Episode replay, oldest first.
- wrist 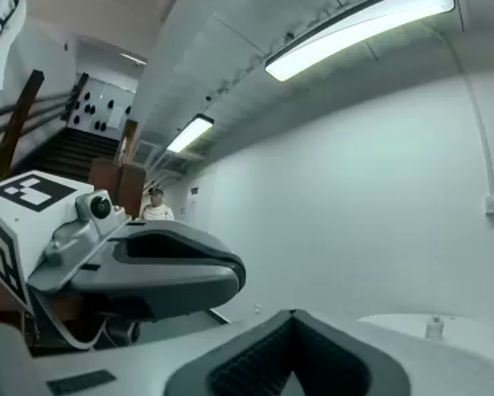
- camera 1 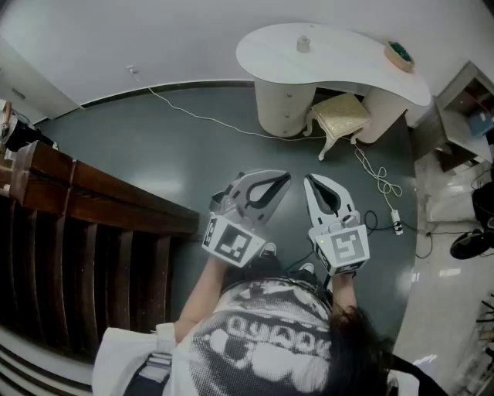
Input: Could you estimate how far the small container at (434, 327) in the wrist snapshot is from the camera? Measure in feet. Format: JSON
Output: {"result_ft": 1.5}
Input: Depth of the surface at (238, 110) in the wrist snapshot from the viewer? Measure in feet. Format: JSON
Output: {"result_ft": 8.5}
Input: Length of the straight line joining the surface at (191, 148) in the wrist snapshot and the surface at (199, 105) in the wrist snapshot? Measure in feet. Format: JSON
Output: {"result_ft": 4.7}
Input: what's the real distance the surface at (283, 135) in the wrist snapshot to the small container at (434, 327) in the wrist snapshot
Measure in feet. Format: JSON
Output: {"result_ft": 6.5}
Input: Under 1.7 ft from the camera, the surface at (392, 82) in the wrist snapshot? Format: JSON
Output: {"result": false}
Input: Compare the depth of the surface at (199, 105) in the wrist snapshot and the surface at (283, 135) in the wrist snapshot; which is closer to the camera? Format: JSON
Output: {"result": "surface at (283, 135) in the wrist snapshot"}
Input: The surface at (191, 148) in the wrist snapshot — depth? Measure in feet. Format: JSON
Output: {"result_ft": 12.8}
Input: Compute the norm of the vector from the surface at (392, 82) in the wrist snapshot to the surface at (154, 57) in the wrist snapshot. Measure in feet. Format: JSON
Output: {"result_ft": 6.1}
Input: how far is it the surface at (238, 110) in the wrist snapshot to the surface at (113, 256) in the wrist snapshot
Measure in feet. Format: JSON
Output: {"result_ft": 8.9}
